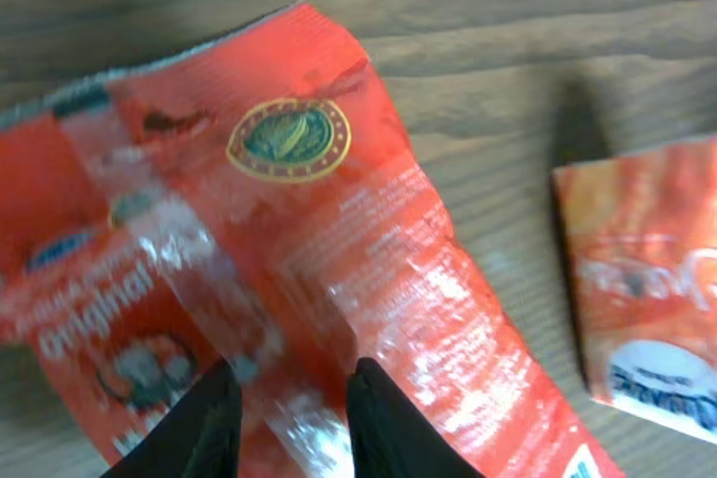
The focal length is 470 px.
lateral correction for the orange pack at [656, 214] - Right
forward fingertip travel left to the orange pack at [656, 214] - 3.7 cm
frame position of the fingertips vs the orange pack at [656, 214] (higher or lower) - Lower
